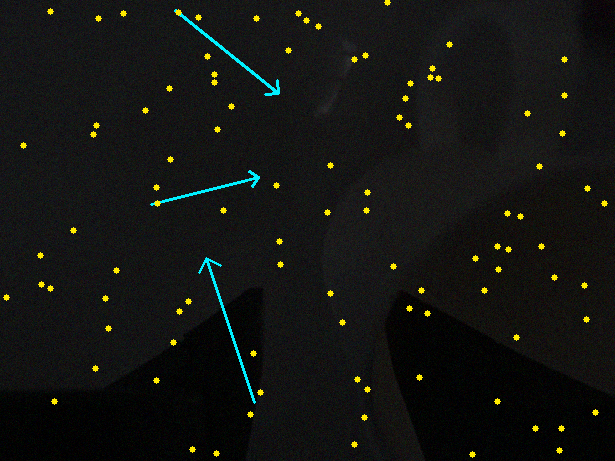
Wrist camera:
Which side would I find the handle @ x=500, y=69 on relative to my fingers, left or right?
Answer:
The handle @ x=500, y=69 lies to the gripper's right.
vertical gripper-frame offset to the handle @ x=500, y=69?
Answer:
In tool coordinates, the vertical delta from the gripper's pointing axis to the handle @ x=500, y=69 is 6.1 cm up.
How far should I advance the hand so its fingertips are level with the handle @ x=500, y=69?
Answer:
Along where the gripper points, the separation between its tips and the handle @ x=500, y=69 is 8.2 cm.
